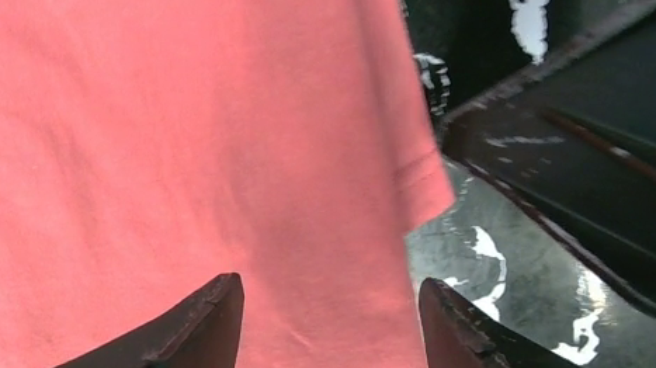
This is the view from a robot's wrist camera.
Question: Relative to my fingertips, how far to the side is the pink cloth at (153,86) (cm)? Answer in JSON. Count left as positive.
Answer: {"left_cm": 5}

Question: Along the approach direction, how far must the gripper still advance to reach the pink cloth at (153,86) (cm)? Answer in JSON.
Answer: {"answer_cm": 5}

